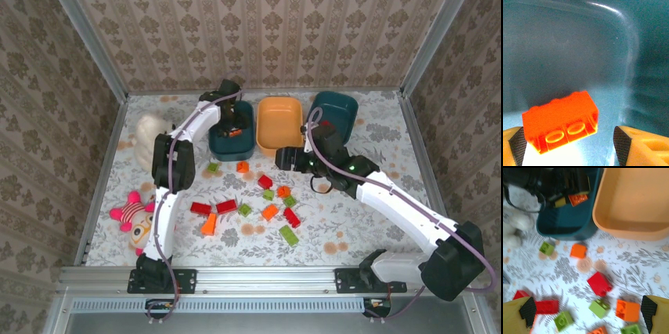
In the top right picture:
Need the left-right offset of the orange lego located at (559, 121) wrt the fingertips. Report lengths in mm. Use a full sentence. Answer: To line the gripper up with the orange lego located at (559, 121), it needs to move 7 mm to the left.
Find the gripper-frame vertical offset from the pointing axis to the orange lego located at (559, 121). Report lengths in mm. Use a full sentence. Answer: In the gripper's frame, the orange lego located at (559, 121) sits relative to its pointing line, up or down, at 13 mm up.
